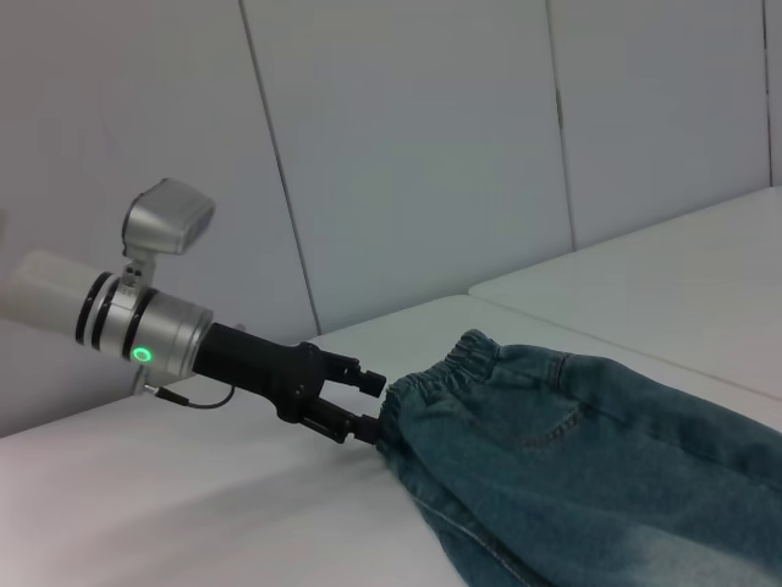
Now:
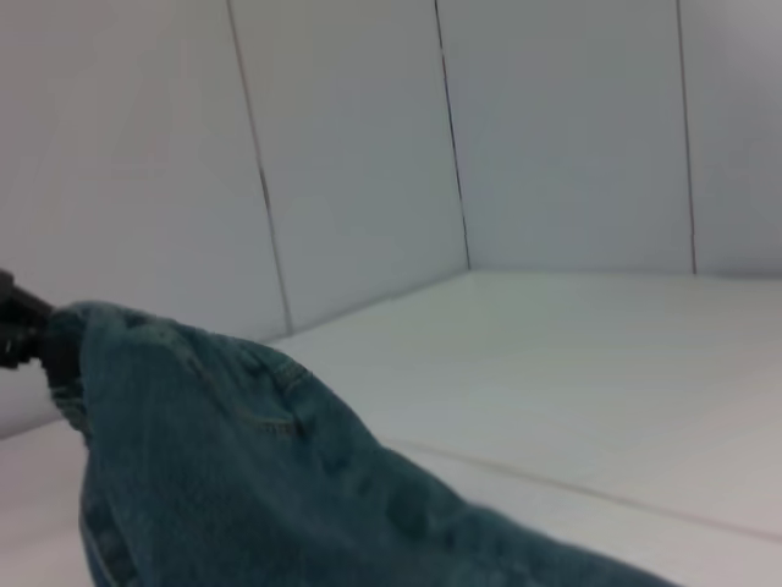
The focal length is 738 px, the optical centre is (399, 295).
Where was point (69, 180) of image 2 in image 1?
[385, 109]
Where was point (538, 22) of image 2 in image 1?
out of view
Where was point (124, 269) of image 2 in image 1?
[426, 187]
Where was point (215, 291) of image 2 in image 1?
[503, 206]
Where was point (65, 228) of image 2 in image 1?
[381, 152]
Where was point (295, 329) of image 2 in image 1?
[578, 245]
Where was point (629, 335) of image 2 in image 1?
out of view
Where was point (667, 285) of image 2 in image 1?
out of view
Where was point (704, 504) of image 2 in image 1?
out of view
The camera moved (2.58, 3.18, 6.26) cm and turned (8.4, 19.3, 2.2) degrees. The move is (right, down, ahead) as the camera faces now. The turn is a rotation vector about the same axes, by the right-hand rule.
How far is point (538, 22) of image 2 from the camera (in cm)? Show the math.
Same point in image 1: out of view, so can't triangulate
Estimated depth ≈ 99.1 cm
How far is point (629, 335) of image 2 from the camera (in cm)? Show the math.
Same point in image 1: out of view, so can't triangulate
Estimated depth ≈ 76.6 cm
